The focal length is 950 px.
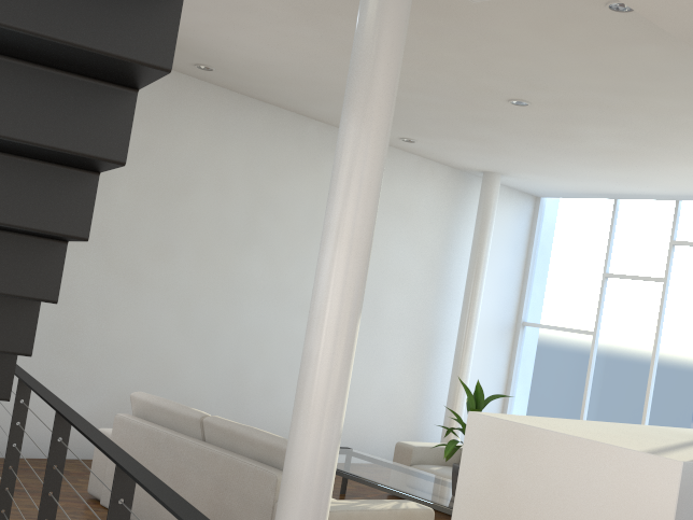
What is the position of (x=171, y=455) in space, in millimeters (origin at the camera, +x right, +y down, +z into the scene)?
(-769, 862, 4167)

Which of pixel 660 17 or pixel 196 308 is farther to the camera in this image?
pixel 196 308

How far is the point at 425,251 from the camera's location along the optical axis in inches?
297

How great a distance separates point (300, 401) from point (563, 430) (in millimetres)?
876

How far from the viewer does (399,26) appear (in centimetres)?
270

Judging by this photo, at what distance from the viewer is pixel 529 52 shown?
4.37m

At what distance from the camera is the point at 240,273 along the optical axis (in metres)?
6.32

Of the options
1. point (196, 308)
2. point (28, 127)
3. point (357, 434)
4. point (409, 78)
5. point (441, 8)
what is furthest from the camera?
point (357, 434)

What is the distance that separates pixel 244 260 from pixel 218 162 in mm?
672

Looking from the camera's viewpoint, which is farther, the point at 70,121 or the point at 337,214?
the point at 337,214

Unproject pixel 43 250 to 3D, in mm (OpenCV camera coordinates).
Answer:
(-782, -25, 2463)

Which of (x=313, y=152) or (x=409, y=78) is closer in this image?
(x=409, y=78)

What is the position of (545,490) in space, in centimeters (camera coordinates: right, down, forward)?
(60, 69, 286)

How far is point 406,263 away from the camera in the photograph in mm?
7392

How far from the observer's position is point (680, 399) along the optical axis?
725 centimetres

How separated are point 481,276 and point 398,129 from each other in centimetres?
159

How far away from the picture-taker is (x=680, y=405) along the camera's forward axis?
7.25 metres

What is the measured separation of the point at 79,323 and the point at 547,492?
3.48 m

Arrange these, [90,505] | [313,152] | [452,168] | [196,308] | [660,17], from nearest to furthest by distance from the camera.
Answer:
1. [660,17]
2. [90,505]
3. [196,308]
4. [313,152]
5. [452,168]

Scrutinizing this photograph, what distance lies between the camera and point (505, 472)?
2.97 m

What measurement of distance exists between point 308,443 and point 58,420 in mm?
684

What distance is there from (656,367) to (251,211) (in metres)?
3.45

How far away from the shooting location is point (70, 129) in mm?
2008
